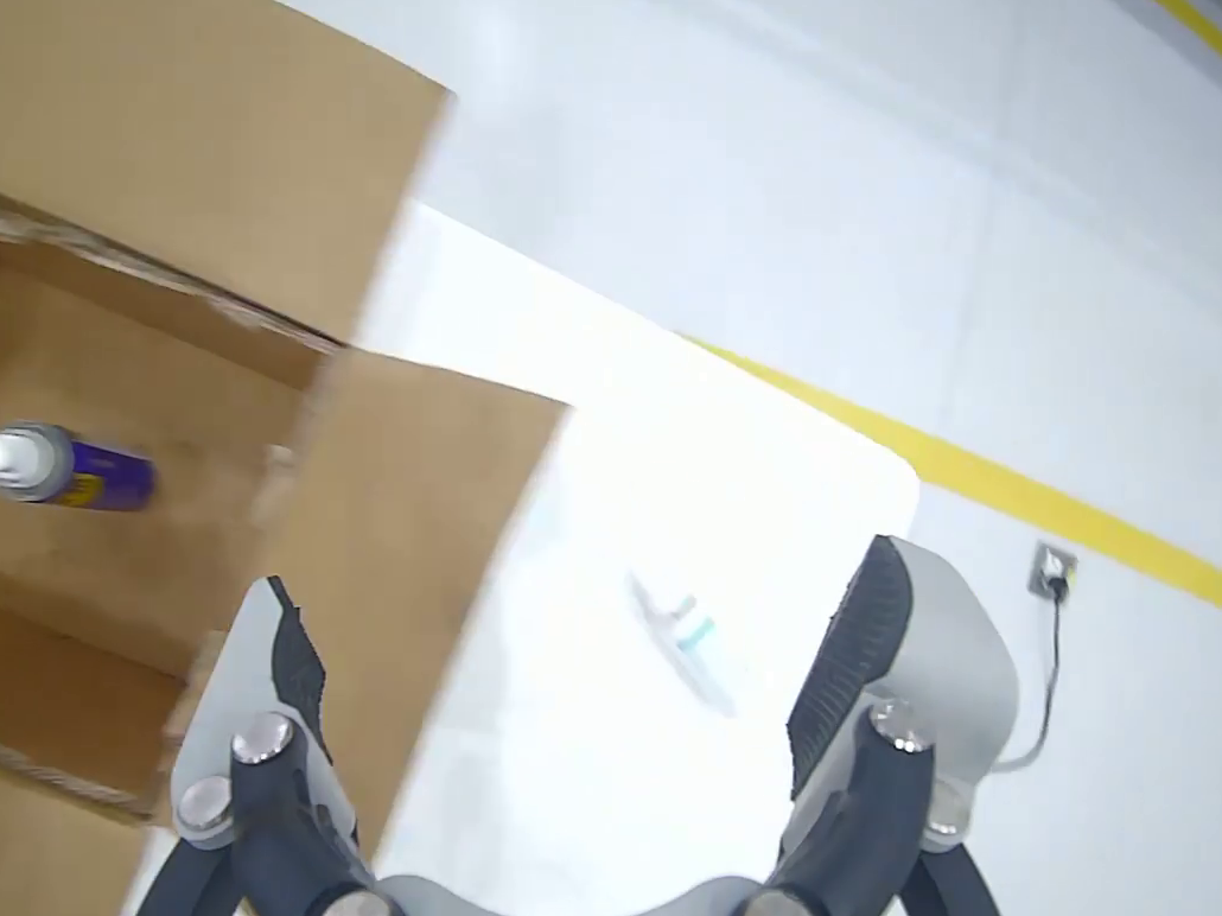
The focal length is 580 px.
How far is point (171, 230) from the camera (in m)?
0.240
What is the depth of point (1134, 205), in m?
1.342
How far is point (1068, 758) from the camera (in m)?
1.212
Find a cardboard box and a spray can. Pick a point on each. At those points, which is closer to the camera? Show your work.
Cardboard box: at (198, 160), depth ~ 23.6 cm
Spray can: at (29, 460), depth ~ 27.9 cm
Compare the depths: 23.6 < 27.9
Closer: cardboard box
